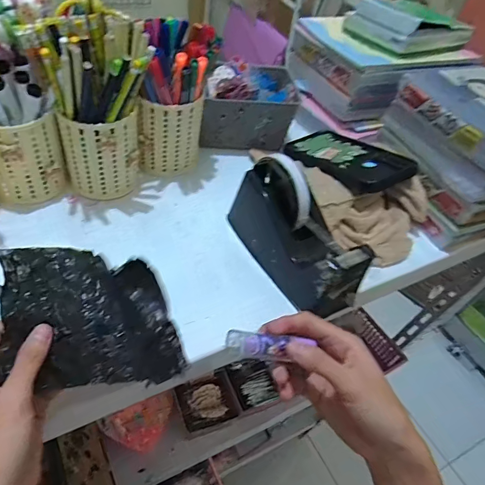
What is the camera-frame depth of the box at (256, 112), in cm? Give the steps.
Opposite edges: (203, 106), (298, 106)
Actual size across the view ≈ 13.5 cm
Size in the image = 298 - 203 = 95 px
Focal length ≈ 380 px
Distance from the camera = focal length × actual size / size in the image = 380 × 13.5 / 95 = 54.0 cm
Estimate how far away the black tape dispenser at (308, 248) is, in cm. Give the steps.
Opposite edges: (243, 177), (354, 303)
Actual size across the view ≈ 16.4 cm
Size in the image = √((354 - 243)² + (303 - 177)²) = 168 px
Distance from the camera = focal length × actual size / size in the image = 380 × 16.4 / 168 = 37.1 cm
